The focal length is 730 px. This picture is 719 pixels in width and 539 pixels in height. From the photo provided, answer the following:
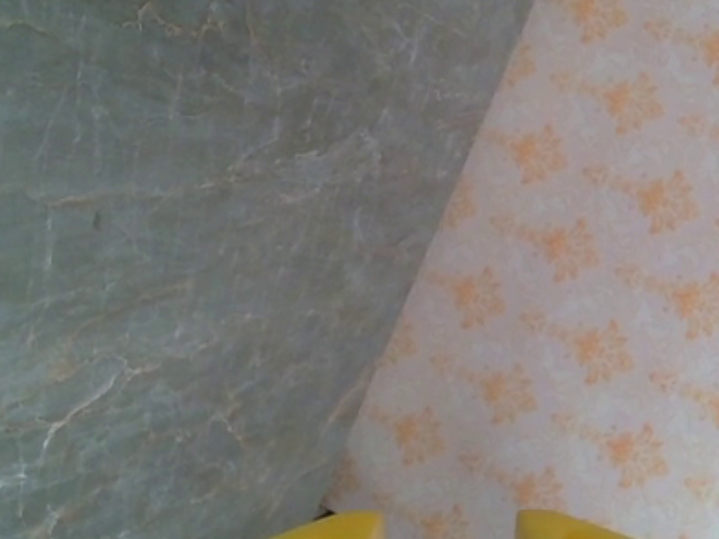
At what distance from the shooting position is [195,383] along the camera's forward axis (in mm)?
380

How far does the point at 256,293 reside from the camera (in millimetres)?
395

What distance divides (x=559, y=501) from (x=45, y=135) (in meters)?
0.531

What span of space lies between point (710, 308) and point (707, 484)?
5.86 inches

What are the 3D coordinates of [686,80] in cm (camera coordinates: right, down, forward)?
(28.8, -16.7, 60.9)

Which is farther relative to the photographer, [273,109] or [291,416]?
[291,416]

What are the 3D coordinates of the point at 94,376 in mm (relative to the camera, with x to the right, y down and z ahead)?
(-108, 44, 311)

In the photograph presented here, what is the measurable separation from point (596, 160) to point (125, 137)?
0.471 meters

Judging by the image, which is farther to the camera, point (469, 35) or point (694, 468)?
point (694, 468)

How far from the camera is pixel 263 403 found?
0.456 m

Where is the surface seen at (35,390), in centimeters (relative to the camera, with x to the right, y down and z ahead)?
(-12.1, 4.6, 28.6)

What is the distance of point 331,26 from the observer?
355mm

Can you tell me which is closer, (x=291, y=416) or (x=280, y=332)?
(x=280, y=332)

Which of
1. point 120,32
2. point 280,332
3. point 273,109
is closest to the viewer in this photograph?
point 120,32

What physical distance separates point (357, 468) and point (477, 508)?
121 millimetres

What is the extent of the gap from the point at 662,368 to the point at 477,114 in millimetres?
269

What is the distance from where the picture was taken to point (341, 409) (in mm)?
575

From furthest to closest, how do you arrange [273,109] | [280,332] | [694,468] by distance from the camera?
[694,468]
[280,332]
[273,109]

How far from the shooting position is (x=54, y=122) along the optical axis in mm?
245

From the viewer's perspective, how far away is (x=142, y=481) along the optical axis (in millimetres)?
374

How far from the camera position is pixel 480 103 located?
22.44 inches

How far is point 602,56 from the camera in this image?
0.641m

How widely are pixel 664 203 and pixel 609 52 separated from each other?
0.148 meters
